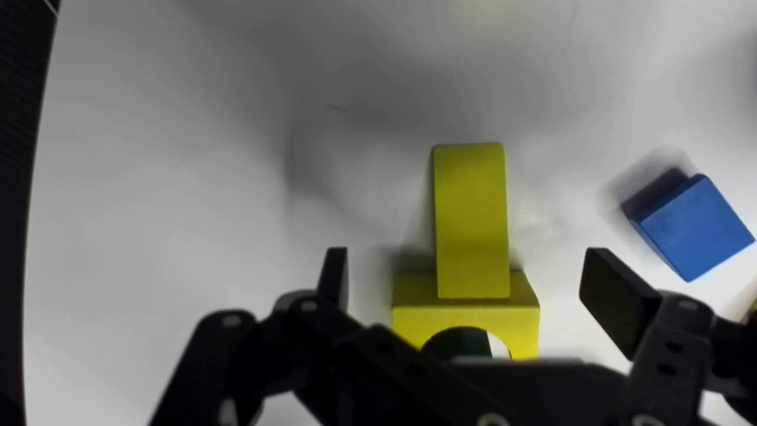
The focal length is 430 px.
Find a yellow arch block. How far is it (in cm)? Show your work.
Location: (408, 322)
Opposite edges: (391, 314), (539, 314)
Size in pixels = 539 - 391 = 148 px
Physical size ≈ 6.0 cm
Depth = focal length × physical size / size in pixels = 430 × 6.0 / 148 = 17.4 cm
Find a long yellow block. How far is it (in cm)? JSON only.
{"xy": [471, 219], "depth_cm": 18.6}
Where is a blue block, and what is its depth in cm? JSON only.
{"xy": [694, 228], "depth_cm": 17.9}
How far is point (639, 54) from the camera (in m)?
0.170
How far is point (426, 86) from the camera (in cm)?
17.7
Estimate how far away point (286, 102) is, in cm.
18.3
